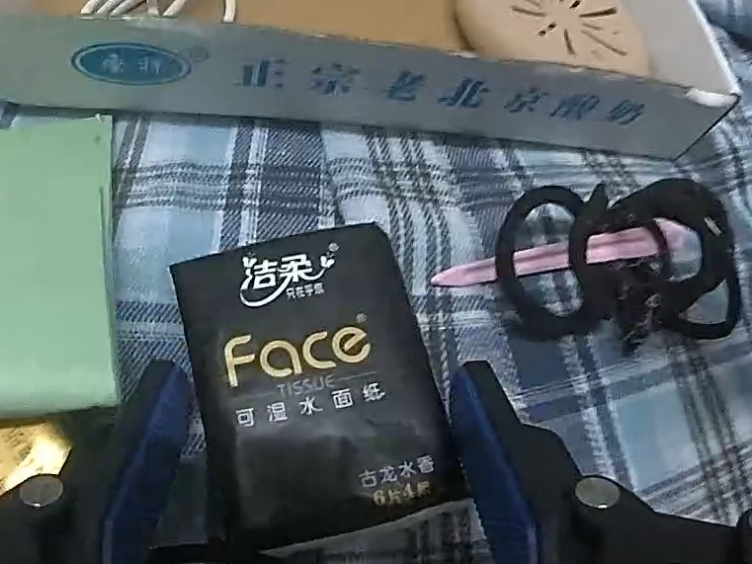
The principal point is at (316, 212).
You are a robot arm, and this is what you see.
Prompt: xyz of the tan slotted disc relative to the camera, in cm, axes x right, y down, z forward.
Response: 8.7, -7.4, 20.5

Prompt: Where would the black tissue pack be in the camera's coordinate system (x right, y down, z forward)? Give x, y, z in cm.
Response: -0.1, 3.1, 11.4

